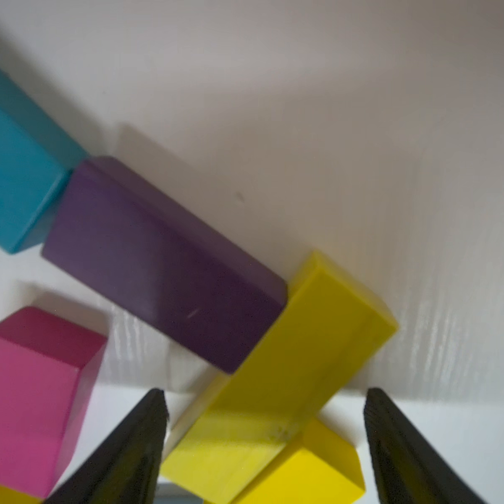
Q: Which way is the pink block at pixel (43, 354) from the gripper, left or right? Return JSON.
A: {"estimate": "left"}
Q: To get the tool pointing straight at the yellow block at pixel (256, 406), which way do I go and by how much in cm? Return JSON. Positive means right and up.
A: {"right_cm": -0.1, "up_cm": 1.1}
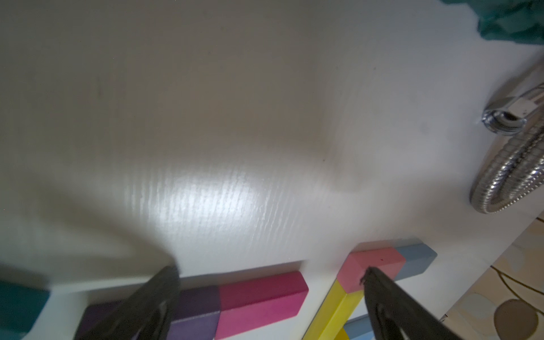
Q: Which way is the yellow block at pixel (337, 308) from the gripper, left or right? Return JSON.
A: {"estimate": "right"}
Q: To get the tool pointing straight at the pink block at pixel (263, 301), which way do I go and by how much in cm? Return JSON. Positive means right and up.
A: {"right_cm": -0.5, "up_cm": -2.8}
